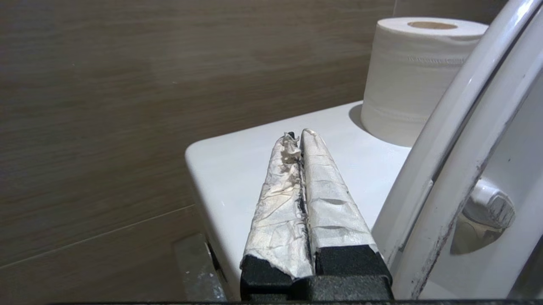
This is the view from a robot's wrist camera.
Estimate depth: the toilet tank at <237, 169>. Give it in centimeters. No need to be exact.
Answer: 24 centimeters
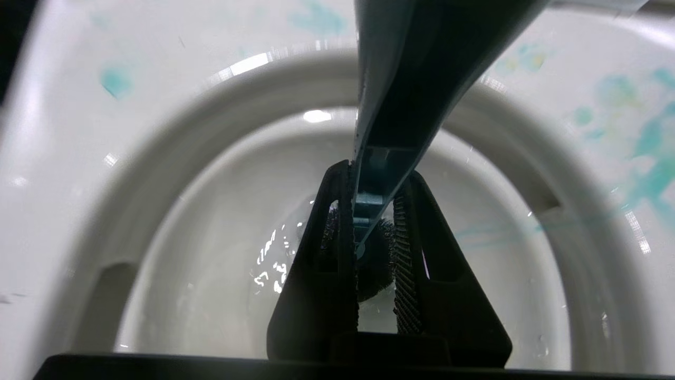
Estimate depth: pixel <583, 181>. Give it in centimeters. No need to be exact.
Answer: 17 centimeters
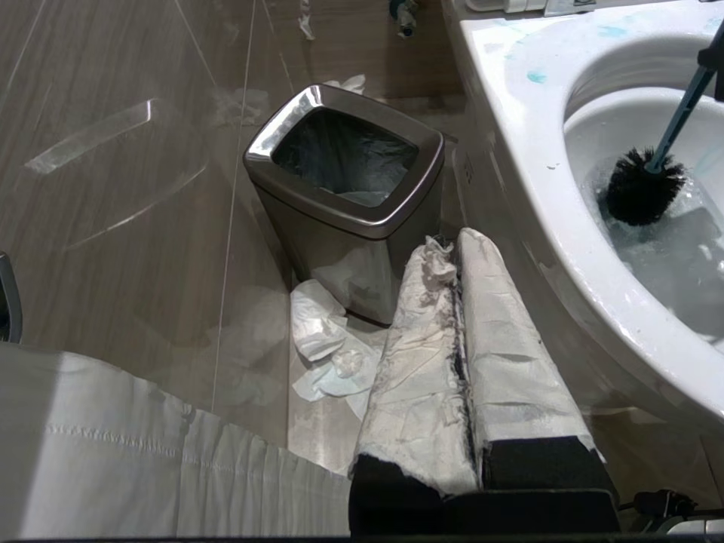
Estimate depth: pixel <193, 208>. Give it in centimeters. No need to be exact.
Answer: 54 centimeters
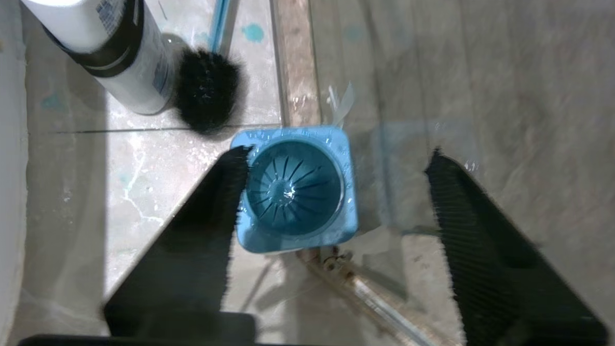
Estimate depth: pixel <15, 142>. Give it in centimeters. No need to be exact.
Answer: 36 centimeters
